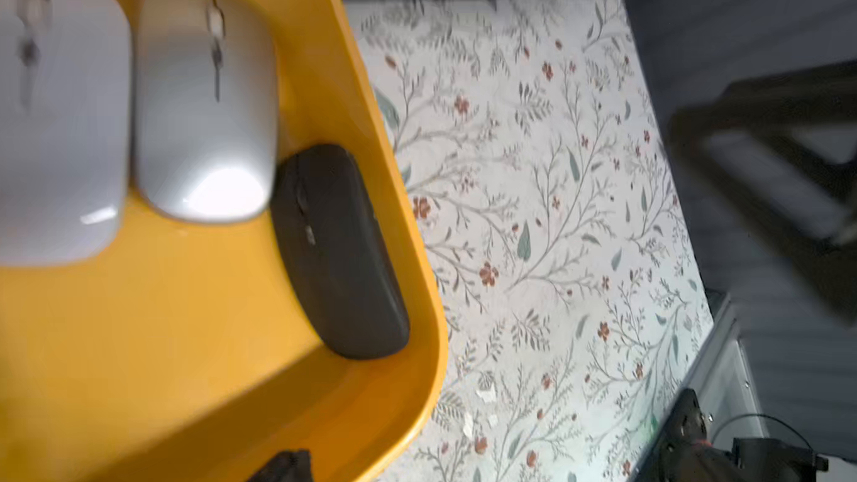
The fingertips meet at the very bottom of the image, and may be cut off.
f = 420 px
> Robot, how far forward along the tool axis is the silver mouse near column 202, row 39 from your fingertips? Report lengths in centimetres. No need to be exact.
14 cm
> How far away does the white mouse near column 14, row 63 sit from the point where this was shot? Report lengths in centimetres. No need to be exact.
15 cm
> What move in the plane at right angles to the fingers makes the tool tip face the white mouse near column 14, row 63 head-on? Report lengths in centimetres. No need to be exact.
17 cm left, then 7 cm up
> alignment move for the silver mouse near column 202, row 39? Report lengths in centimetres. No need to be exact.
13 cm left, then 7 cm up
